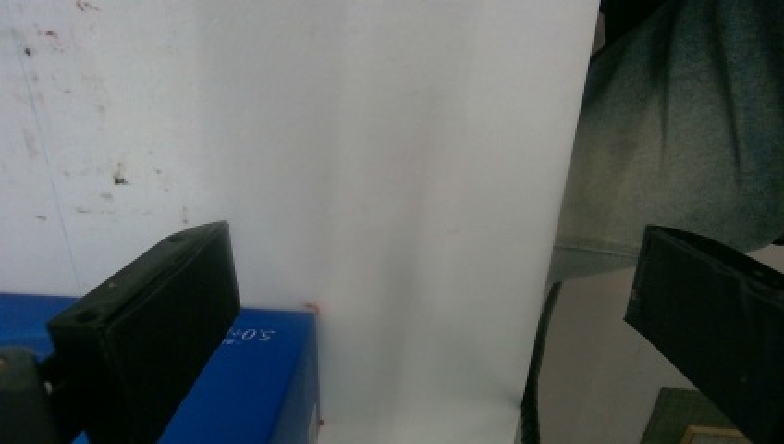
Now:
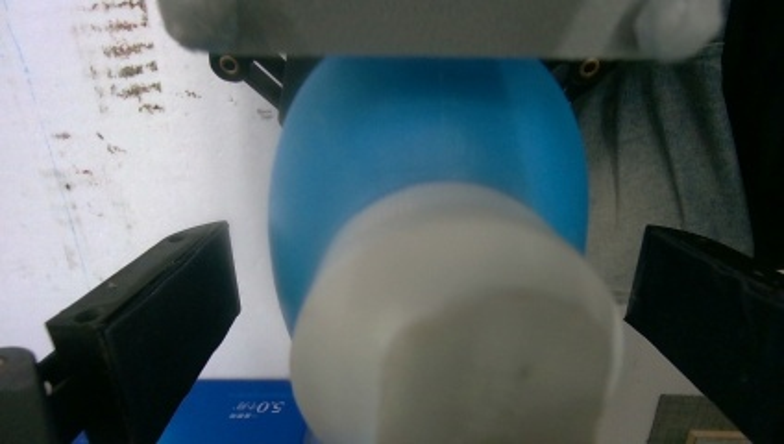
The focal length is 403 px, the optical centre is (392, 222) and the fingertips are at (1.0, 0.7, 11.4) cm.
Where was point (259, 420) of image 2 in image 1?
[244, 348]
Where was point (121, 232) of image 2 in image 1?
[91, 115]
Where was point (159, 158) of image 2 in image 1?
[141, 21]
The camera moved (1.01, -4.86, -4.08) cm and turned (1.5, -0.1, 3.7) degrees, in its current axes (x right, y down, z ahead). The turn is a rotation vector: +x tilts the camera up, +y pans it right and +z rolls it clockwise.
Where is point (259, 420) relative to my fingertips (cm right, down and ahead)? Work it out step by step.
Same point in image 1: (244, 348)
Lens distortion: small
Without the rotation = (244, 348) rotated by (-1.5, 0.1, -3.7) degrees = (252, 369)
Parallax in y = 369 - 420 = -51 px
Pixels from centre = 369 - 222 = 147 px
Depth = (focal length · move down - pixels from centre · move ahead) / parallax = (403 · (-4.86) - 147 · (-4.08)) / (-51) = (-1958.58 - (-599.76)) / (-51) = -1358.82 / (-51) = 26.6 cm
Right of the camera ≈ -8.9 cm
Down from the camera ≈ 13.3 cm
Offset = (right, down, depth) - fingertips = (-8.9, 13.3, 26.6) - (1.0, 0.7, 11.4) = (-9.9, 12.6, 15.2) cm
Between the fingers? no
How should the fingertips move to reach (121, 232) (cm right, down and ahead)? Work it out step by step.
Same point in image 1: (91, 115)
Lens distortion: small
Without the rotation = (91, 115) rotated by (-1.5, 0.1, -3.7) degrees = (88, 146)
Parallax in y = 146 - 232 = -86 px
Pixels from centre = 146 - 222 = -76 px
Depth = (focal length · move down - pixels from centre · move ahead) / parallax = (403 · (-4.86) - (-76) · (-4.08)) / (-86) = (-1958.58 - 310.08) / (-86) = -2268.66 / (-86) = 26.4 cm
Right of the camera ≈ -18.0 cm
Down from the camera ≈ 0.7 cm
Offset = (right, down, depth) - fingertips = (-18.0, 0.7, 26.4) - (1.0, 0.7, 11.4) = (-19.0, 0.0, 15.0) cm
Between the fingers? no
